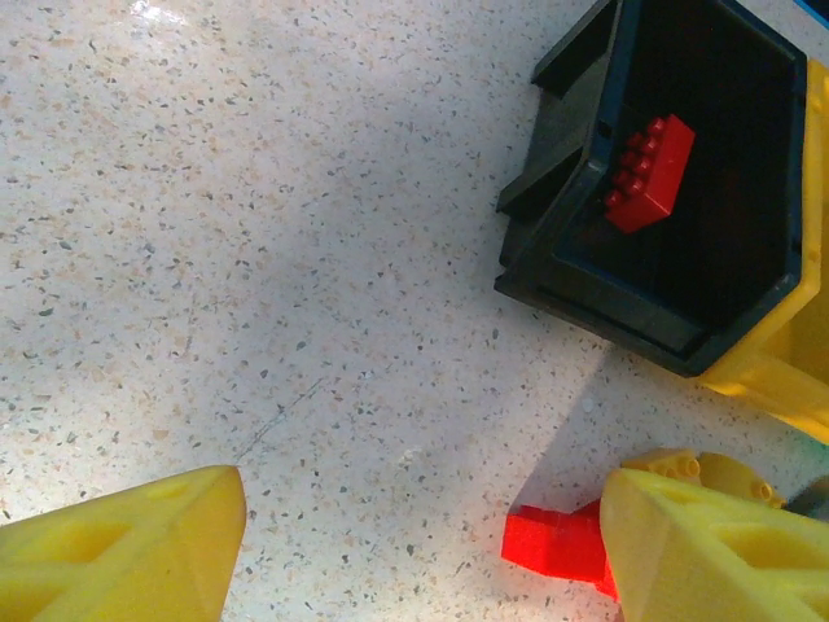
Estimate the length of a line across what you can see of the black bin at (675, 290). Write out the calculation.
Actual size ~ 13.7 cm
Edges: (514, 182), (801, 190)
Size in pixels = sqrt((801 - 514)**2 + (190 - 182)**2) = 287 px
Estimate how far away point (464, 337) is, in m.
0.242
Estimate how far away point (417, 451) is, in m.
0.221
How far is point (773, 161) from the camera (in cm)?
25.0
